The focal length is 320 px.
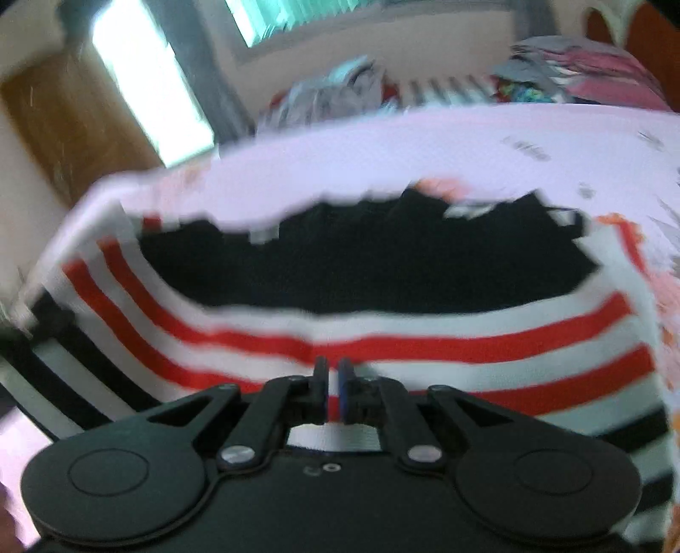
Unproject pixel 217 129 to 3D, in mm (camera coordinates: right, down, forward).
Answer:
(-712, -975, 1657)

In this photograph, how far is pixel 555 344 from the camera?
0.462 feet

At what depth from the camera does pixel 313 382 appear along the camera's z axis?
0.103m

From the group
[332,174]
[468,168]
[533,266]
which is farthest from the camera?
[332,174]

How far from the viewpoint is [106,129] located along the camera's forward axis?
5.460 ft

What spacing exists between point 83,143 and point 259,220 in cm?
226.7

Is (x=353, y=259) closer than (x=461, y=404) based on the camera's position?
No

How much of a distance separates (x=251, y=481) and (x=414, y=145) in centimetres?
37.1

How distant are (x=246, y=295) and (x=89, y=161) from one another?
2315 mm

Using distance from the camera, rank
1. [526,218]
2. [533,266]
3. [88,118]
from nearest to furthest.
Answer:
[533,266]
[526,218]
[88,118]

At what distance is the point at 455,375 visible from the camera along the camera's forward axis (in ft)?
0.492

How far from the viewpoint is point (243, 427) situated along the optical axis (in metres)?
0.066

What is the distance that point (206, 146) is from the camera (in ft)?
9.250

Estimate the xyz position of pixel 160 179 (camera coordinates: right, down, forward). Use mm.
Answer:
(-354, -224, 545)

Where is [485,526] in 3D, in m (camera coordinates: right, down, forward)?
(0.024, 0.038, 0.036)

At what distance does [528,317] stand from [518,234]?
70 mm

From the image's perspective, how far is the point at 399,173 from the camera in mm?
306

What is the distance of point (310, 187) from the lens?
1.107 feet

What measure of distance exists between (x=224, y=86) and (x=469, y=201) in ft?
6.147

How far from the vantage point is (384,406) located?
0.266 ft

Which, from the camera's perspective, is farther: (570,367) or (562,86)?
(562,86)

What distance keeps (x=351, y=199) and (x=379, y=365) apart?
0.602ft

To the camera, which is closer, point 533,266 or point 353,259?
point 533,266
